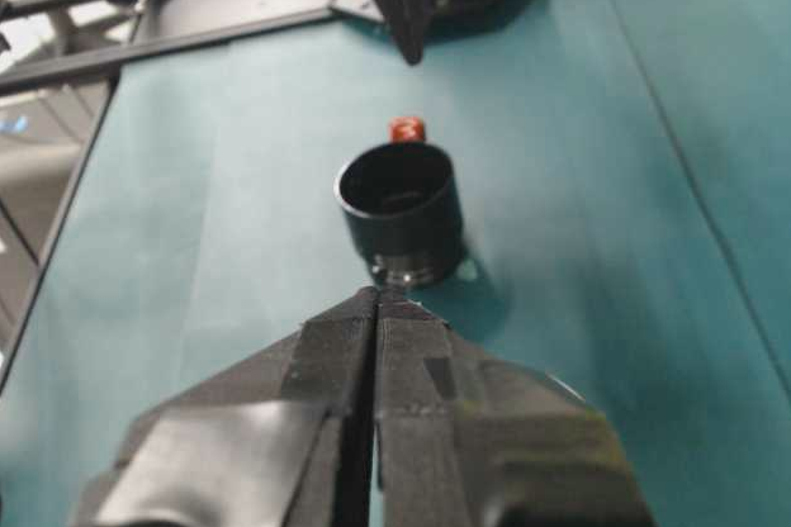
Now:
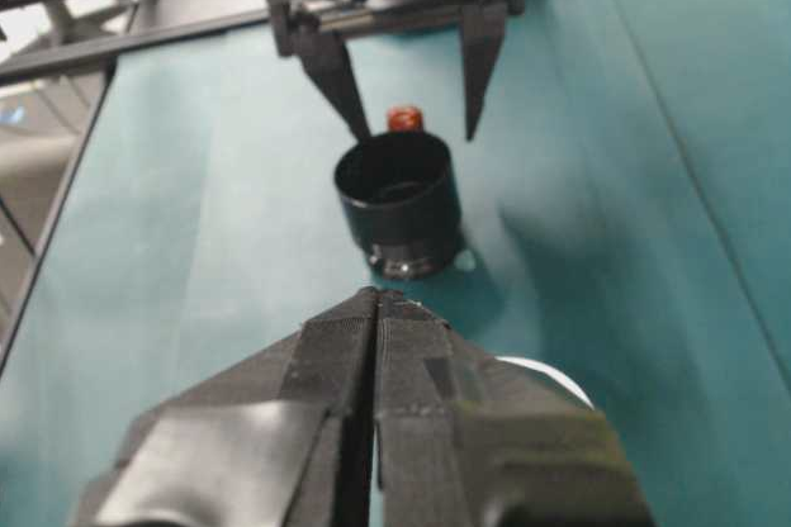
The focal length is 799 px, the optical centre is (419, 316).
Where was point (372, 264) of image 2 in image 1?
[374, 274]
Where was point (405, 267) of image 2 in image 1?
[407, 277]
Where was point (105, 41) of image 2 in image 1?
[109, 50]
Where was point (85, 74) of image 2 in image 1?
[89, 83]
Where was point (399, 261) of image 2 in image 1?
[402, 271]
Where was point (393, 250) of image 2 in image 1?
[395, 260]
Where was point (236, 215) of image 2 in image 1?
[238, 225]
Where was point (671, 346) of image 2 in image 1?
[672, 356]
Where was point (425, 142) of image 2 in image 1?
[427, 153]
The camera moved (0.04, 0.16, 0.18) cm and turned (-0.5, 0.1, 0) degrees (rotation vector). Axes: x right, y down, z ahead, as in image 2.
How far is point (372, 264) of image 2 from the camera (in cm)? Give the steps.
In image 1: (374, 274)
Lens distortion: small
Without the rotation = (374, 274) rotated by (0.5, -0.1, 0) degrees = (373, 267)
Shift in y = 267 - 264 = 3 px, too small to triangulate
Depth ≈ 50.0 cm
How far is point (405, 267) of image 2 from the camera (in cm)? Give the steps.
In image 1: (407, 277)
Lens distortion: small
Without the rotation = (407, 277) rotated by (0.5, -0.1, 0) degrees = (406, 270)
Shift in y = 270 - 267 = 3 px, too small to triangulate
Depth ≈ 48.4 cm
